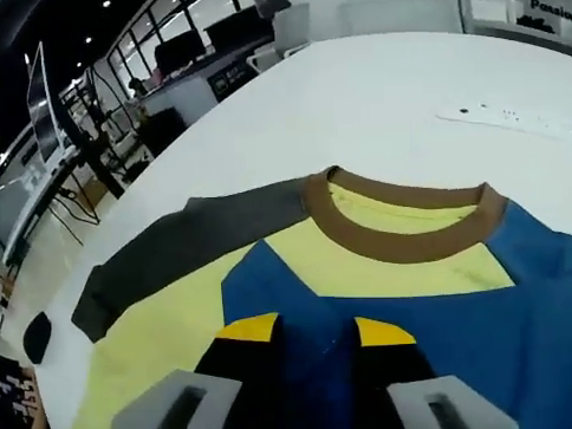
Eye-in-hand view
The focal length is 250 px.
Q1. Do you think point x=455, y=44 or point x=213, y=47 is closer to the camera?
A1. Point x=455, y=44 is closest.

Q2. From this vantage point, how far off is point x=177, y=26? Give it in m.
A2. Estimated at 3.03 m.

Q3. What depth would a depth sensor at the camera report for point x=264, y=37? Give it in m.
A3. Around 1.91 m.

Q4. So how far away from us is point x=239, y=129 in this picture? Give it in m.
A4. Roughly 0.36 m from the viewpoint.

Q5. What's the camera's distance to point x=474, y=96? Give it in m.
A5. Point x=474, y=96 sits about 0.22 m away.

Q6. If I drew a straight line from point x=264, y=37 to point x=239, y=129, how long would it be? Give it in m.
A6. Around 2.18 m, point to point.

